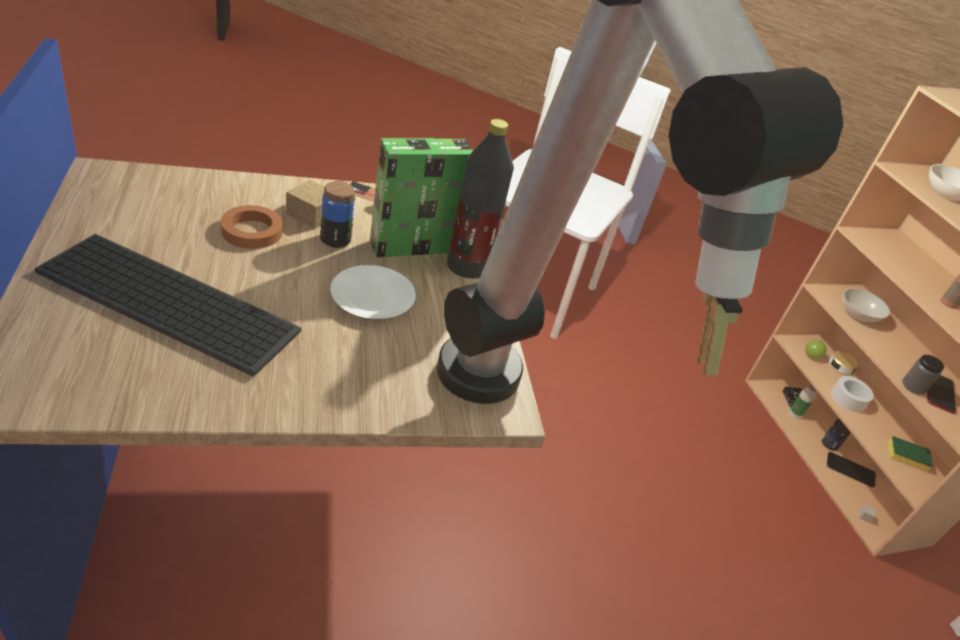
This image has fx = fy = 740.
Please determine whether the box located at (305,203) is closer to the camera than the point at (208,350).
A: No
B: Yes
A
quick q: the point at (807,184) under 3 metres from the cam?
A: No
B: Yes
A
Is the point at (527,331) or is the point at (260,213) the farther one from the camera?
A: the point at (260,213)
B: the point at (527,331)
A
